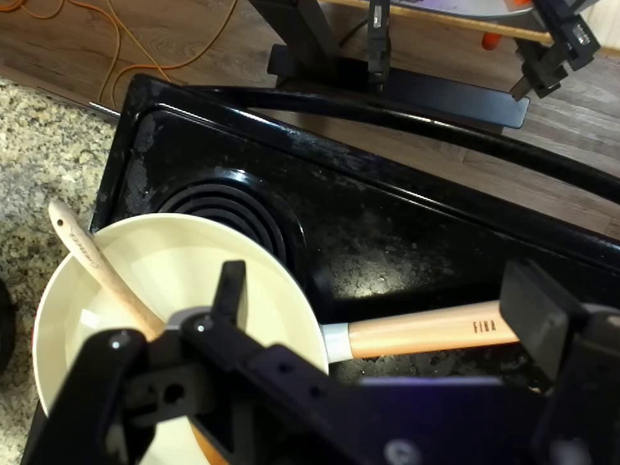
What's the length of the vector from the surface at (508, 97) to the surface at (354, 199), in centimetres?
90.4

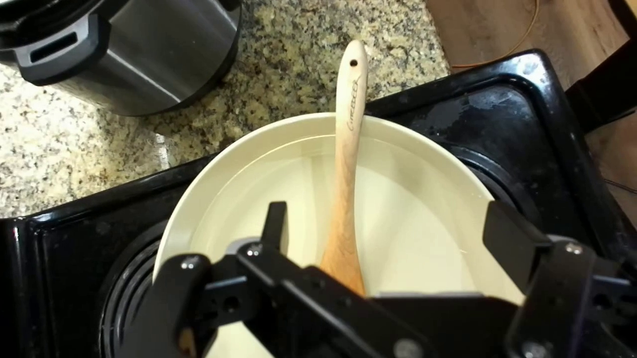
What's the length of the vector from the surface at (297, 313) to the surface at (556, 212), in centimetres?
30.5

